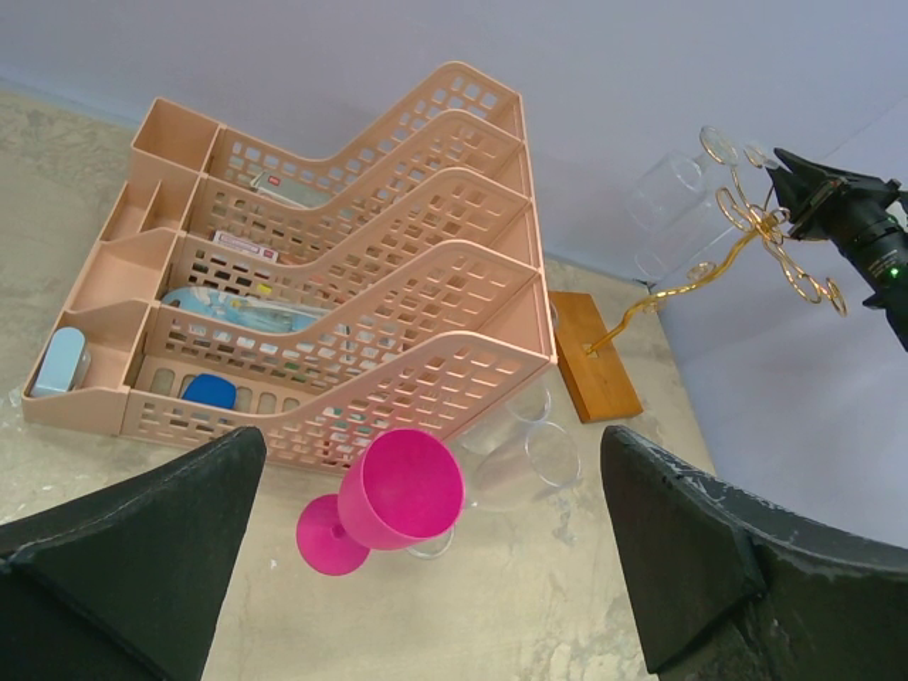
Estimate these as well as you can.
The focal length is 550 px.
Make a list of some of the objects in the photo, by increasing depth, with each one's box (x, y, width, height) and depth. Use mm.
blue plastic object: [30, 328, 61, 69], 427 mm
pink plastic goblet: [297, 428, 168, 148], 448 mm
clear drinking glass: [467, 421, 113, 90], 450 mm
blue plastic object: [182, 373, 55, 37], 494 mm
clear drinking glass: [458, 380, 94, 75], 501 mm
beige plastic organizer: [23, 64, 532, 408], 507 mm
small white box: [211, 230, 67, 34], 591 mm
clear drinking glass: [624, 126, 114, 107], 875 mm
clear drinking glass: [636, 196, 97, 88], 1026 mm

